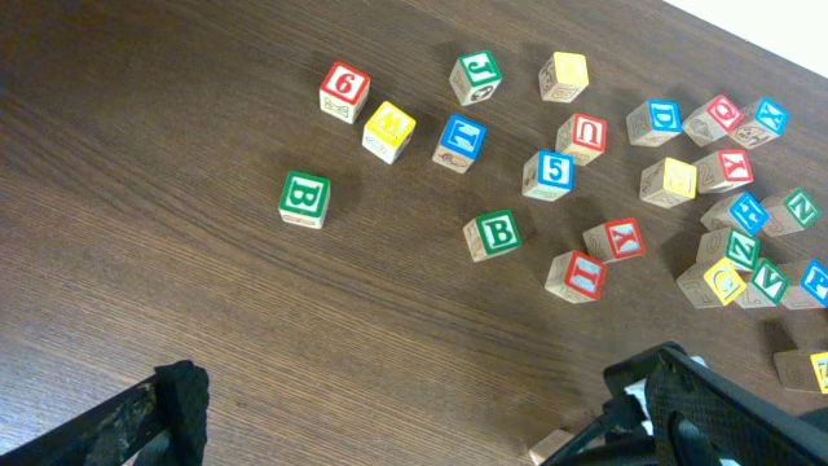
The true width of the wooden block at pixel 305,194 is 3.4 cm.
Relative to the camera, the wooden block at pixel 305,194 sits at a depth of 29.9 cm.
